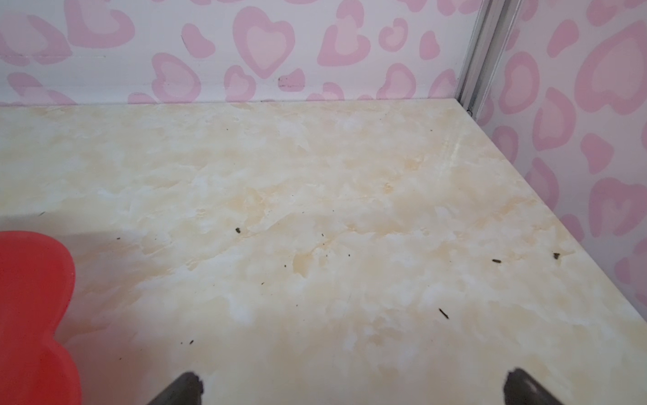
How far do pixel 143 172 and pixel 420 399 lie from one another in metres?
0.29

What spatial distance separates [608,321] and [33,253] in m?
0.36

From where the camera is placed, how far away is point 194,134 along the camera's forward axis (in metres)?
0.35

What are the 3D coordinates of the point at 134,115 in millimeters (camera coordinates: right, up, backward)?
(-210, 90, -370)

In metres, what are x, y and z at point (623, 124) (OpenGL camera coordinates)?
(0.279, 0.068, -0.262)

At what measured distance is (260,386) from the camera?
0.17 metres

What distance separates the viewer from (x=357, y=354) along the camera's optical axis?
18.5cm

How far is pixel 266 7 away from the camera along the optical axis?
1.233ft

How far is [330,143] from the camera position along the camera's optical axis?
0.34 meters

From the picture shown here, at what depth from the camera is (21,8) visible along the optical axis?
0.35m

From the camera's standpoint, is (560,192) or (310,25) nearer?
(560,192)

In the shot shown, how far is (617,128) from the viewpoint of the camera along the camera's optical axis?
268mm

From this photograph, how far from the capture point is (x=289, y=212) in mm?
269

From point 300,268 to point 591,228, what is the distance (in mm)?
306

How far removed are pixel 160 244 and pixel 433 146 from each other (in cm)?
28.6

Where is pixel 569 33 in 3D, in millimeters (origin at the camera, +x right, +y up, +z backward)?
(265, 169, -311)

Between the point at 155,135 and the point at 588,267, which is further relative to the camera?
the point at 155,135

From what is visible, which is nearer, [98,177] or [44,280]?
[44,280]

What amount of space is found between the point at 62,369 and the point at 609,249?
418 mm

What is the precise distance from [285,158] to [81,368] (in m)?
0.22

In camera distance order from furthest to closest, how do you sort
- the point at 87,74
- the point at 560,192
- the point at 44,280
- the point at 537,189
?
the point at 87,74 → the point at 537,189 → the point at 560,192 → the point at 44,280

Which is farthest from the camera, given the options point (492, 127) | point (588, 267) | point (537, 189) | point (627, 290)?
point (492, 127)

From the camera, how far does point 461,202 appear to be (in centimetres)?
28.2
